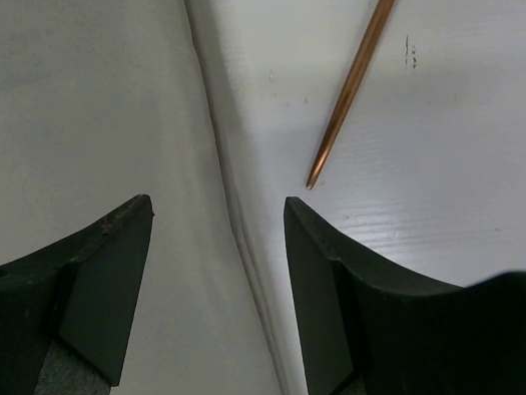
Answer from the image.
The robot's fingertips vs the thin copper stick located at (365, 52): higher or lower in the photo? lower
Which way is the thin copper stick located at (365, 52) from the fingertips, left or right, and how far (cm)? right 7.3cm
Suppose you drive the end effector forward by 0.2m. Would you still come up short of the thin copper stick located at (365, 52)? nope
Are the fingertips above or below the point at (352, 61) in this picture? below
